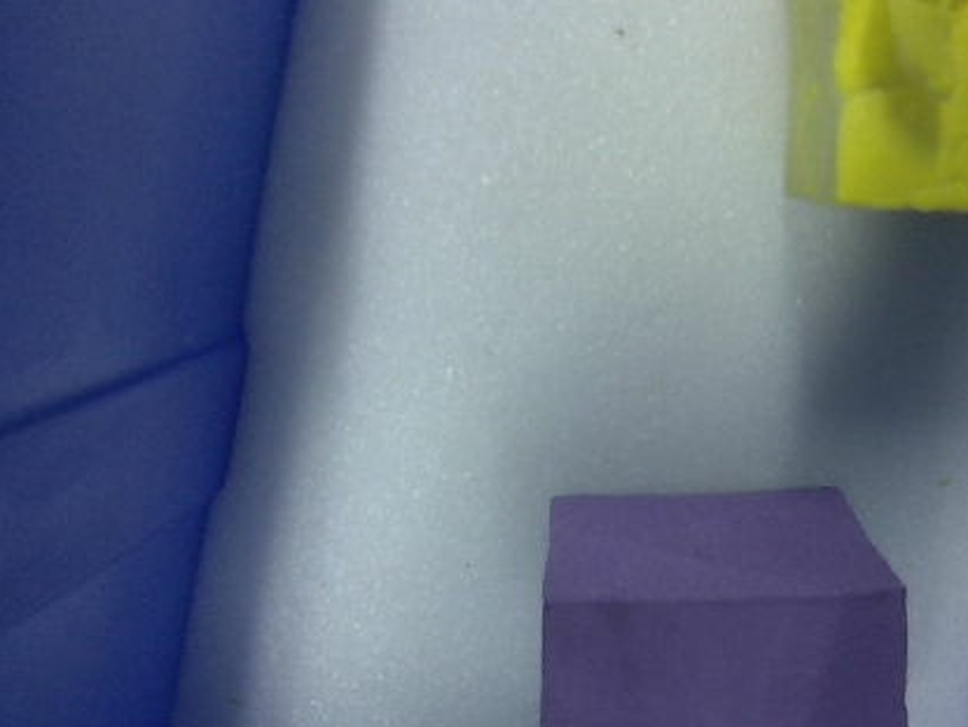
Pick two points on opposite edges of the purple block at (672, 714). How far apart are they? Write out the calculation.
Physical size ~ 5.7 cm
Edge pixels: (541, 714), (906, 714)
Apparent size = 906 - 541 = 365 px
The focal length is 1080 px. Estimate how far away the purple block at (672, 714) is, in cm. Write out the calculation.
Depth = focal length * physical size / apparent size = 1080 * 5.7 / 365 = 16.9 cm
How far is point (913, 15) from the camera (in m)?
0.148
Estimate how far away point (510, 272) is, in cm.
21.8
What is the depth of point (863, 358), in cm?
22.1
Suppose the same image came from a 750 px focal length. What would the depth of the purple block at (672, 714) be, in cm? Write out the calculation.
Depth = focal length * physical size / apparent size = 750 * 5.7 / 365 = 11.7 cm
